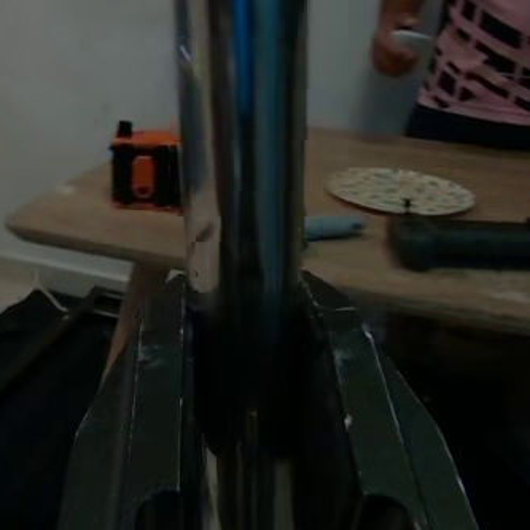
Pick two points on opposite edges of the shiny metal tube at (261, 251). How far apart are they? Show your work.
Actual size ≈ 1.5 cm
Endpoints: (188, 255), (301, 249)
Size in the image = √((301 - 188)² + (255 - 249)²) = 113 px
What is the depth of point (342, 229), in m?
0.661
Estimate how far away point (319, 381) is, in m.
0.082
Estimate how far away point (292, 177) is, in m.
0.080
